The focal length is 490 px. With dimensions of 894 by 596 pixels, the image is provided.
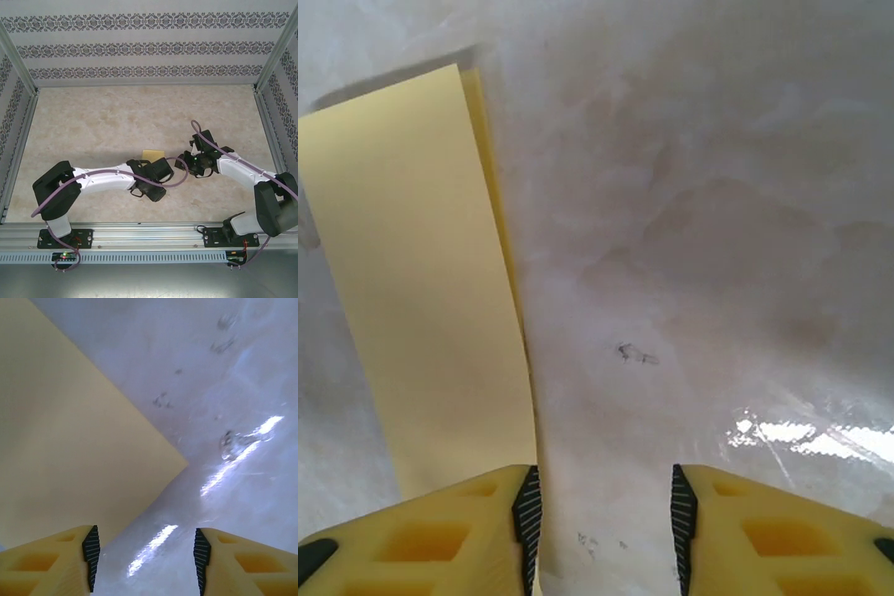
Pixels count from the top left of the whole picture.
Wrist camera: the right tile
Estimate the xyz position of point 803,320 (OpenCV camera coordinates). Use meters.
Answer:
(0.049, 0.005, 0.113)

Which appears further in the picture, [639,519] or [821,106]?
[639,519]

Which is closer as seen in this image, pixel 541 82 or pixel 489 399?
pixel 541 82

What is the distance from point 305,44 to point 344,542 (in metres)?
0.196

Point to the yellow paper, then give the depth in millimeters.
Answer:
(419, 275), 186 millimeters

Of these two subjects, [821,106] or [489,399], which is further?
[489,399]

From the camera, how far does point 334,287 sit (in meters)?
0.221

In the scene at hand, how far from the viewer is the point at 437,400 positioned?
20.0 centimetres

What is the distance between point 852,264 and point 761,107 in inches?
1.55

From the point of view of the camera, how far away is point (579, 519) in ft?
0.564

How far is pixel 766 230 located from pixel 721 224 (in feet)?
0.035

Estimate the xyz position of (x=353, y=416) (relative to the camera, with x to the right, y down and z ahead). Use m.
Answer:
(-0.120, 0.059, 0.242)

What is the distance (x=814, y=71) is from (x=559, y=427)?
12.6 centimetres

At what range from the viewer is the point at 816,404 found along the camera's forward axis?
0.116 m

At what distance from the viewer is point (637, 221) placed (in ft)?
0.427

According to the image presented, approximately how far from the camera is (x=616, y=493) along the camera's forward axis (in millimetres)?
159

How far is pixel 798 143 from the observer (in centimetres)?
10.4

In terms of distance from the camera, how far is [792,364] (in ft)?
0.383
